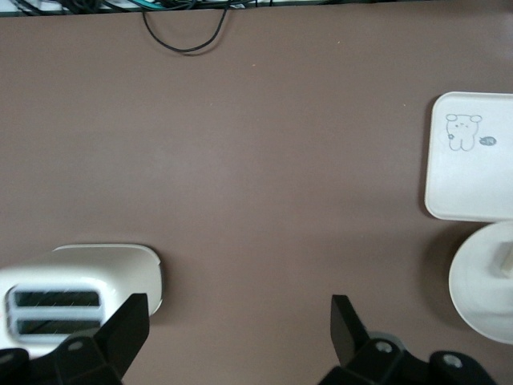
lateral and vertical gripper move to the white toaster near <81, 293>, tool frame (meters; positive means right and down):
-0.261, 0.113
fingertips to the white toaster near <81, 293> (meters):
0.411
